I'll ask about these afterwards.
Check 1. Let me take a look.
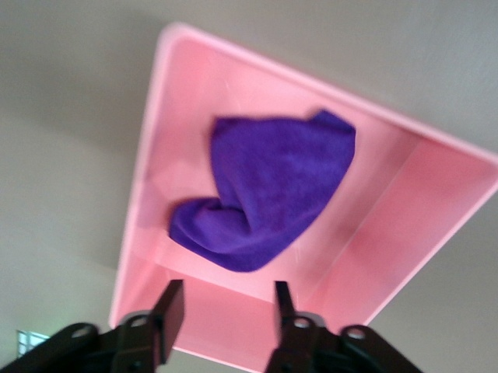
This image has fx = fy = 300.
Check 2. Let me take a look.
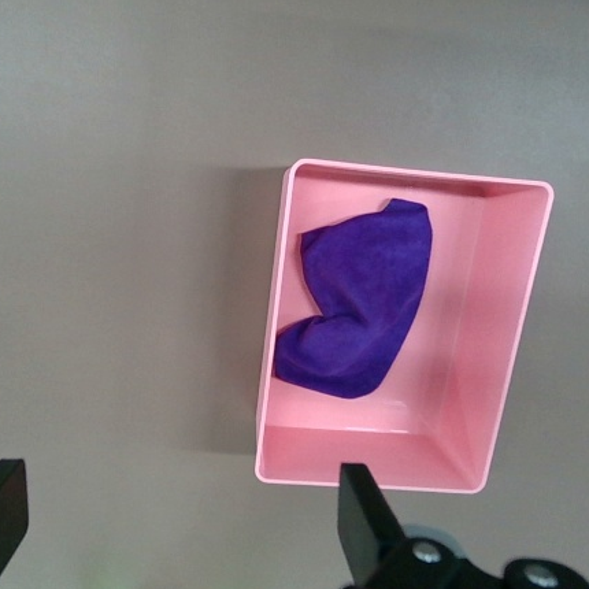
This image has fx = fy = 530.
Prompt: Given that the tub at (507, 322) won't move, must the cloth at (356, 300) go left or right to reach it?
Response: Right

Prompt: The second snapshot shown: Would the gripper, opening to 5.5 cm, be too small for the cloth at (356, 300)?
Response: Yes

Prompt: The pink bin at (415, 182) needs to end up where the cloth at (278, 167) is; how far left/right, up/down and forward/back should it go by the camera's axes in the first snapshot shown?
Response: Left by 12.8 cm, then up by 1.5 cm, then forward by 1.3 cm

